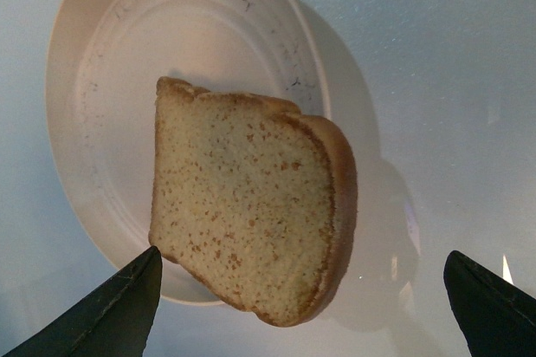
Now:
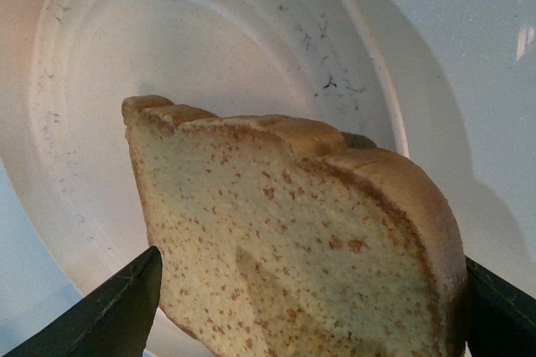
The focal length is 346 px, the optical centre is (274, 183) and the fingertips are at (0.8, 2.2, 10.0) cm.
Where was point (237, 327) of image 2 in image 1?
[211, 243]
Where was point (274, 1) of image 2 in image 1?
[269, 27]
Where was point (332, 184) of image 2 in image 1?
[287, 128]
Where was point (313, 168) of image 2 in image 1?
[277, 119]
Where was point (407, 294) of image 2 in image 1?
[319, 192]
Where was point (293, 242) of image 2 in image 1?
[260, 170]
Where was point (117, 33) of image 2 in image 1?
[159, 32]
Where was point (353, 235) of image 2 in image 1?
[295, 158]
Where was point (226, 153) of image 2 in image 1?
[227, 113]
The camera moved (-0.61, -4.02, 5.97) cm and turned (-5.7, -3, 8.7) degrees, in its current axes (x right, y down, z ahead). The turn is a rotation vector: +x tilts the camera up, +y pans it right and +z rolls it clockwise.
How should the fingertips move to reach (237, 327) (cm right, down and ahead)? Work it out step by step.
In image 1: (211, 243)
Lens distortion: small
Corrected for the turn = (211, 243) rotated by (5.7, 3, -8.7) degrees = (237, 215)
Parallax in y = 215 - 327 = -112 px
Pixels from centre = 215 - 183 = 32 px
Depth = (focal length * move down - pixels from centre * move ahead) / parallax = (346 * (-4.02) - 32 * 5.97) / (-112) = (-1390.92 - 191.04) / (-112) = -1581.96 / (-112) = 14.1 cm
Right of the camera = (x - centre x) * depth / focal length = (237 - 274) * 14.1 / 346 = -1.5 cm
Down from the camera = (y - centre y) * depth / focal length = (327 - 183) * 14.1 / 346 = 5.9 cm
From the fingertips = (right, down, depth) - fingertips = (-1.5, 5.9, 14.1) - (0.8, 2.2, 10.0) = (-2.3, 3.7, 4.1) cm
Is that point where the fingertips would close? no
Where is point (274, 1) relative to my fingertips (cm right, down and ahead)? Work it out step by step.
In image 1: (269, 27)
Lens distortion: small, but there's too little parallax to triangulate reliably
Depth by eye: about 12.0 cm
Right of the camera = (x - centre x) * depth / focal length = (274 - 274) * 12.0 / 346 = 0.0 cm
Down from the camera = (y - centre y) * depth / focal length = (1 - 183) * 12.0 / 346 = -6.3 cm
From the fingertips = (right, down, depth) - fingertips = (0.0, -6.3, 12.0) - (0.8, 2.2, 10.0) = (-0.8, -8.5, 2.0) cm
Is that point where the fingertips would close? no
